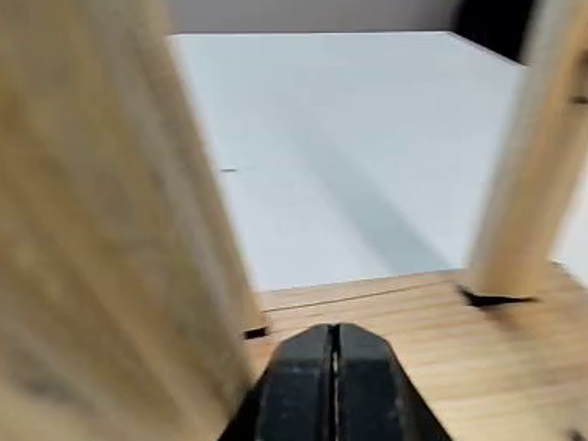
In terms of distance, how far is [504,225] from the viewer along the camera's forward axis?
0.21 meters

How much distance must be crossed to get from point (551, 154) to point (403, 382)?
0.16m

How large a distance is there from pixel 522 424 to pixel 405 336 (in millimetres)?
61

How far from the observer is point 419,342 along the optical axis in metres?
0.20

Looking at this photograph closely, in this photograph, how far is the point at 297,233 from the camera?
317 millimetres

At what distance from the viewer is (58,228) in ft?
0.22

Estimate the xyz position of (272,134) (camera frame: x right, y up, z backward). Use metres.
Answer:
(-0.018, 0.075, -0.456)

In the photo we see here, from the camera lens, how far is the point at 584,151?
190 mm

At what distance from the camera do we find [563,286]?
235 mm

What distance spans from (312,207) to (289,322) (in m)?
0.14

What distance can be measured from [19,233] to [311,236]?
0.838ft

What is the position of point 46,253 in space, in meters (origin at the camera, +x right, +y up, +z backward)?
(-0.032, -0.005, -0.067)

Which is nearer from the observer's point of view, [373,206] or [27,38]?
[27,38]

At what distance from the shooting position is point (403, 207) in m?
0.35

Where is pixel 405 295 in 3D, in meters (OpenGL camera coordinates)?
(0.055, -0.037, -0.229)

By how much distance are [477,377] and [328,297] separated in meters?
0.08

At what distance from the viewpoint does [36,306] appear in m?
0.07

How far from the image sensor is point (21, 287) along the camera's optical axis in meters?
0.06

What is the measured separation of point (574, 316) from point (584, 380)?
0.139 feet
